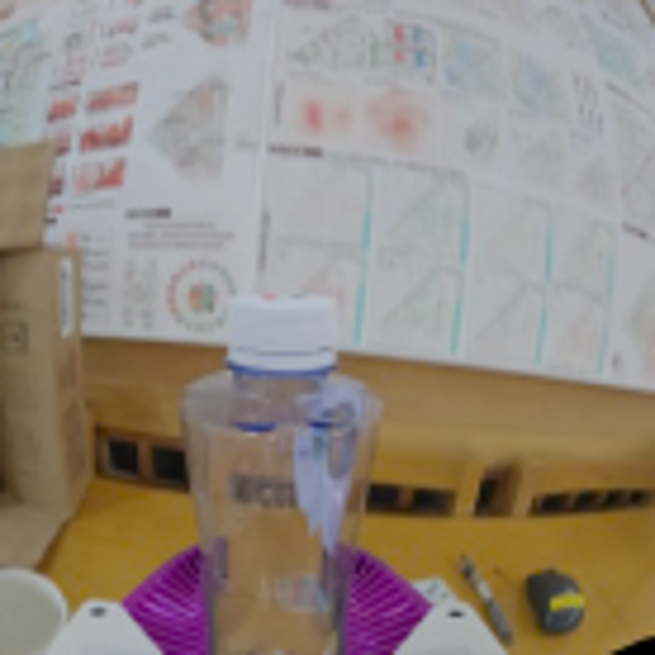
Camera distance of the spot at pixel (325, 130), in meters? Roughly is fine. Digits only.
0.47
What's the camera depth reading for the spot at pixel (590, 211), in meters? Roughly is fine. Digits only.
0.48
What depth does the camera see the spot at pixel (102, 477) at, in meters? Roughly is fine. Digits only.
0.52
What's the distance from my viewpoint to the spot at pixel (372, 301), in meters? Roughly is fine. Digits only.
0.49
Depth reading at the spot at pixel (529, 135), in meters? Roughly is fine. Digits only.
0.47
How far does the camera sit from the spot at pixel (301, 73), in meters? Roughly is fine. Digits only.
0.46
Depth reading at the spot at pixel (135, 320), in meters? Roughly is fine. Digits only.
0.48
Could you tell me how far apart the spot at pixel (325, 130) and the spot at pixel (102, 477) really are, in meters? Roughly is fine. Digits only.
0.57
